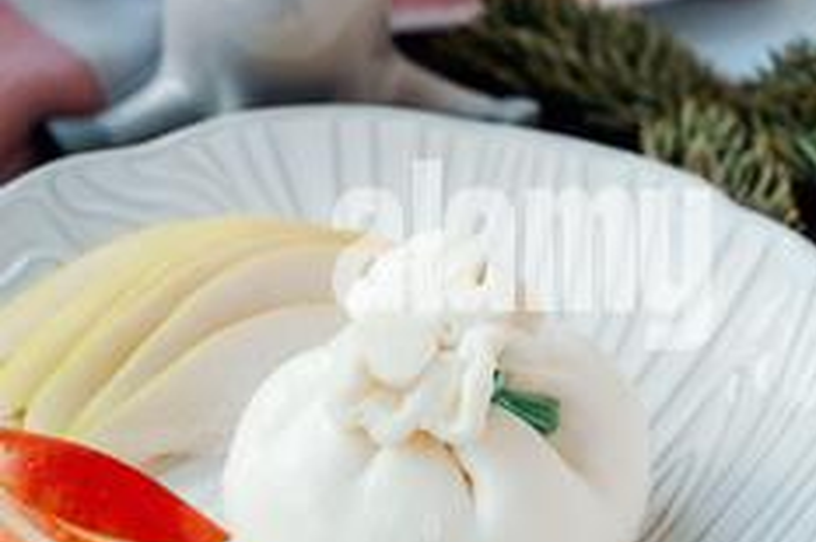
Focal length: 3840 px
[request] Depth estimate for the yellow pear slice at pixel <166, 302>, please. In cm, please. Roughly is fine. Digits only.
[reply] 92
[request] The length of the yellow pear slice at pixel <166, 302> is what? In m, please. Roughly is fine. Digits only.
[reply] 0.08
